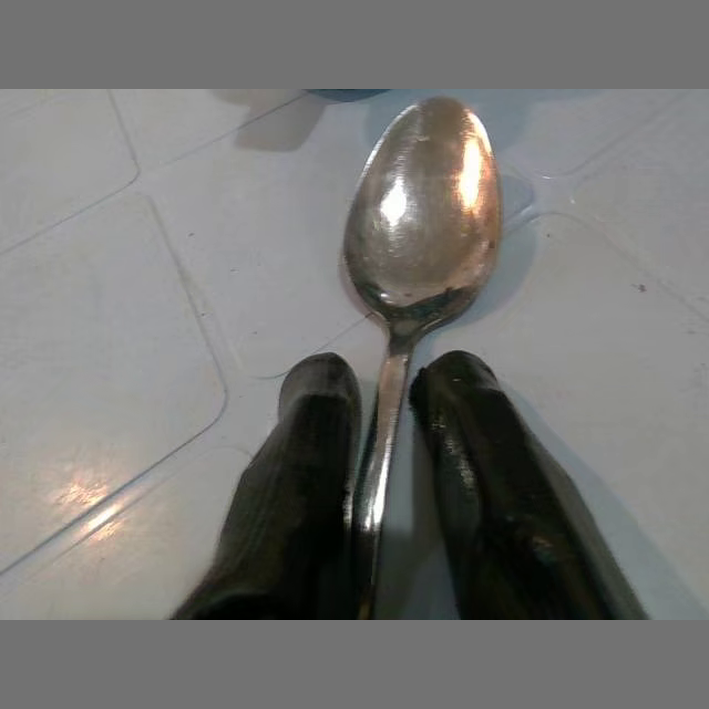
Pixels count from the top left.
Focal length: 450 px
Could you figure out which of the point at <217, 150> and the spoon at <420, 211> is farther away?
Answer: The point at <217, 150>
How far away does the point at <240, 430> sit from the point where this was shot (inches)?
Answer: 4.0in
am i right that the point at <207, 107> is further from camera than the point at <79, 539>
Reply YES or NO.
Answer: YES
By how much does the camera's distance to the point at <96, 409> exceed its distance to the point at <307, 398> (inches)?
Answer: 0.9in
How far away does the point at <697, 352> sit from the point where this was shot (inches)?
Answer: 3.9in
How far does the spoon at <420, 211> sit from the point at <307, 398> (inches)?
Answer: 2.4in
